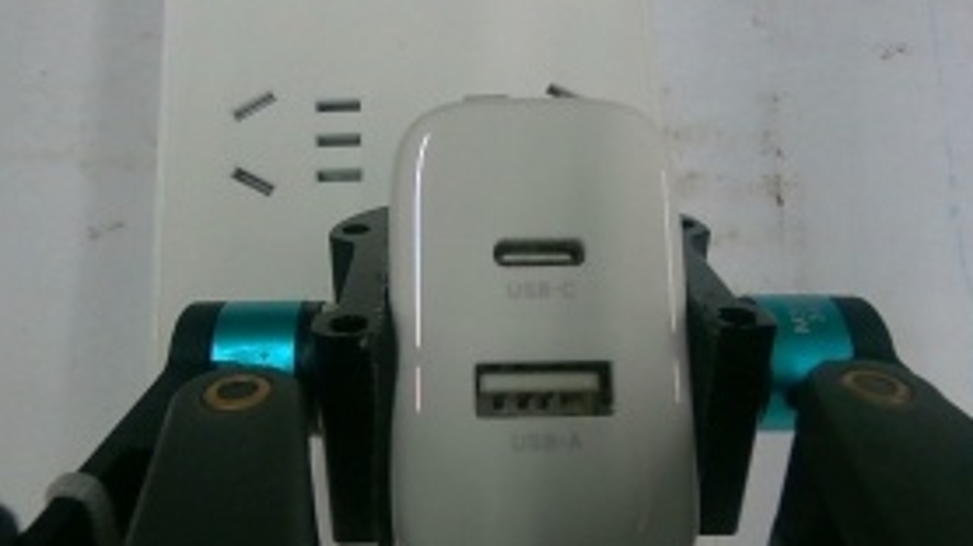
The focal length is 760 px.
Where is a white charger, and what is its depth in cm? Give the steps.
Position in the image: (540, 439)
Edge pixels: (401, 353), (685, 349)
Span in the image = √((685 − 401)² + (353 − 349)²) = 284 px
Physical span ≈ 3.3 cm
Depth = focal length × physical span ÷ span in the image = 760 × 3.3 ÷ 284 = 8.8 cm
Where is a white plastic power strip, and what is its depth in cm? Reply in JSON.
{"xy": [365, 8], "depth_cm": 13.4}
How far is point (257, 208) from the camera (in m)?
0.125
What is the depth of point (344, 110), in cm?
13.0
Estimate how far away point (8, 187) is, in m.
0.156
